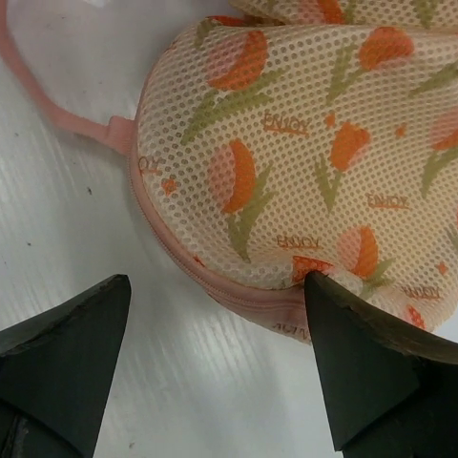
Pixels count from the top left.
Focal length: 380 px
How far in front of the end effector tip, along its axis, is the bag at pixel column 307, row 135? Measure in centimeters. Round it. 5cm
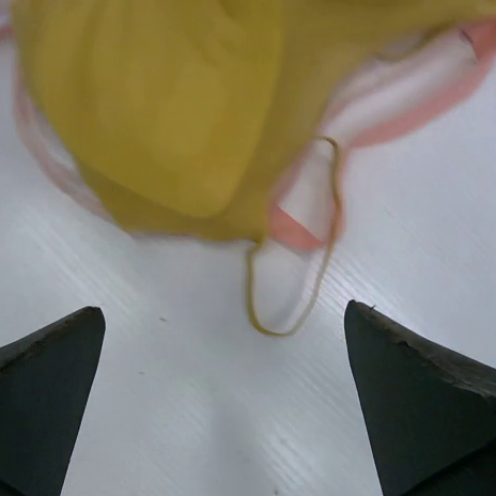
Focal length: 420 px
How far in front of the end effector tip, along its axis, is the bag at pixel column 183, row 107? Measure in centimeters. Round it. 12cm
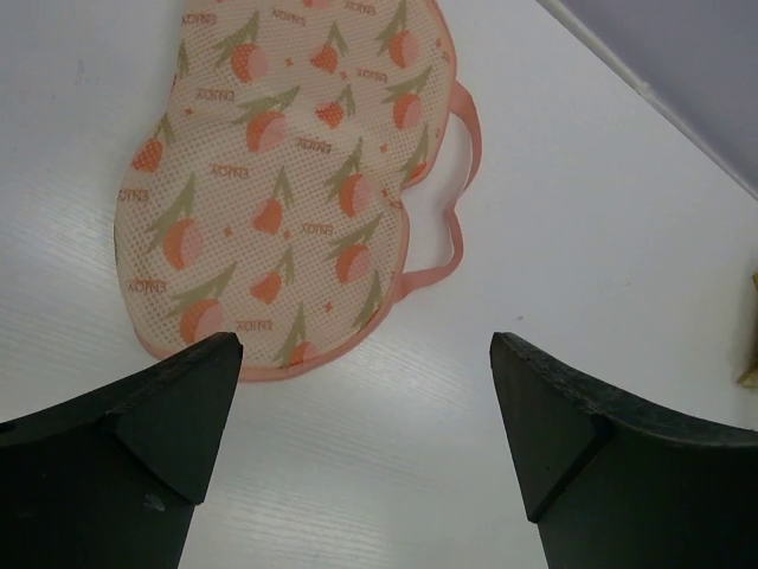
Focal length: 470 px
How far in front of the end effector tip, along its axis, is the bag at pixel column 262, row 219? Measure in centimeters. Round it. 14cm
